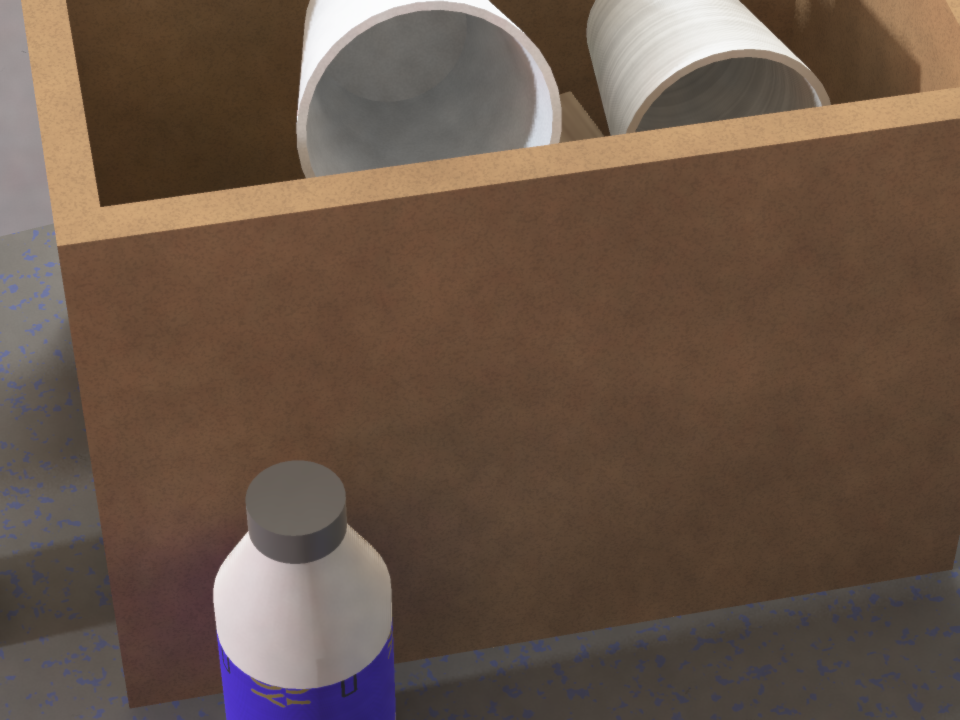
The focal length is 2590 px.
Query: From where this photo was taken, how far away is the bottle at <304, 607>? Use centimeters.
Result: 78.1 cm.
Query: What depth would a depth sensor at the camera report for the cup at <418, 85>? Use centimeters.
Result: 90.2 cm.
Query: Looking at this photo, what's the depth of the surface at <483, 125>? Use centimeters.
Result: 86.7 cm.
Query: I'd like the distance from the camera to the surface at <938, 194>. Use centimeters.
Result: 80.0 cm.
Query: What's the spatial distance between the cup at <418, 85> and the bottle at <304, 607>? Use centimeters.
Result: 21.2 cm.
